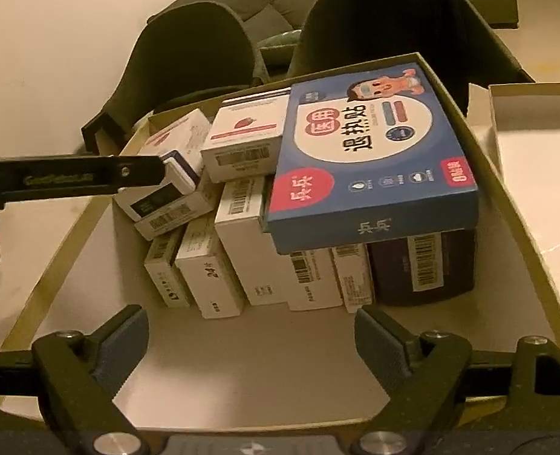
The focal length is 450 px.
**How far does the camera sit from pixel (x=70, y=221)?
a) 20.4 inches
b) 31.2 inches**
a

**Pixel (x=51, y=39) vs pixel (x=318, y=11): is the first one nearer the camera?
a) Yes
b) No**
b

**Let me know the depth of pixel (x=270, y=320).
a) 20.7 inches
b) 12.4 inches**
b

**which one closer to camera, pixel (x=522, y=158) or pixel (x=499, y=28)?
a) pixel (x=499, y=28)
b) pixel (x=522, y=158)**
b

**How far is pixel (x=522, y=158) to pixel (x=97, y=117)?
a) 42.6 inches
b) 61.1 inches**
a

